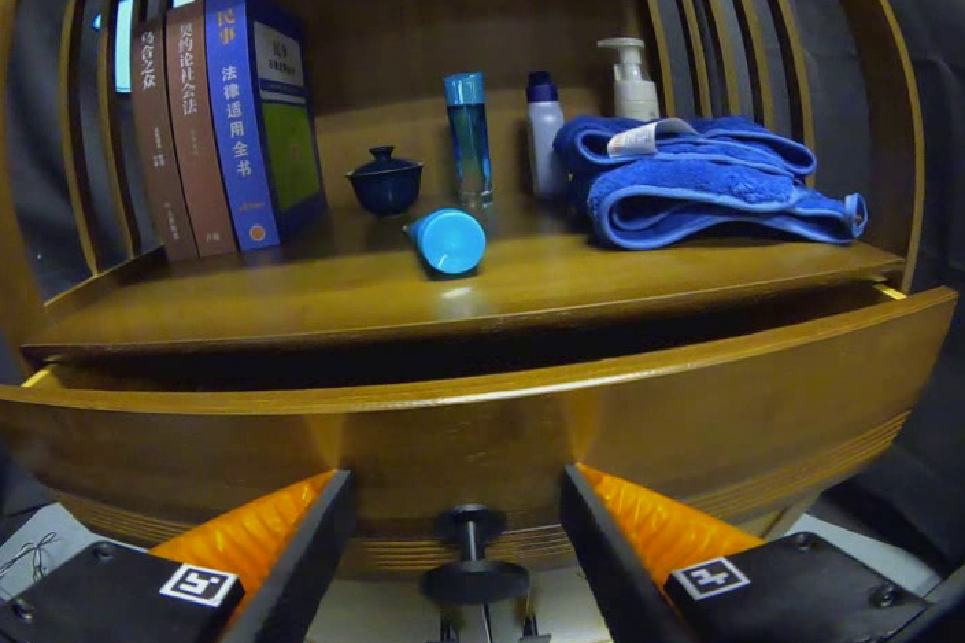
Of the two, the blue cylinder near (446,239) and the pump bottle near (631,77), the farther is the pump bottle.
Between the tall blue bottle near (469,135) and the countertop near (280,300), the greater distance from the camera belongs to the tall blue bottle.
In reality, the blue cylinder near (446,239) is 3.2 centimeters wide.
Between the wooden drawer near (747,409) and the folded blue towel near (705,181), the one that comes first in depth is the wooden drawer.
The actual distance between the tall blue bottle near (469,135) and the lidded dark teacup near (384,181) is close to 9.2 centimeters.
